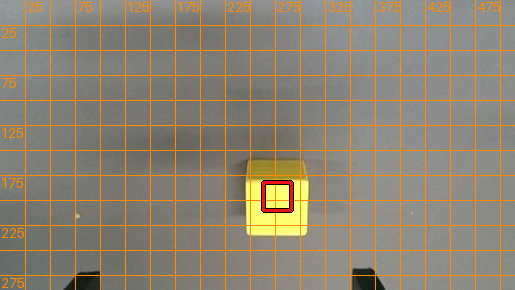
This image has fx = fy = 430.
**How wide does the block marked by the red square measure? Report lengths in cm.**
5.1

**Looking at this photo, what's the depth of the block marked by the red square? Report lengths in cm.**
33.9

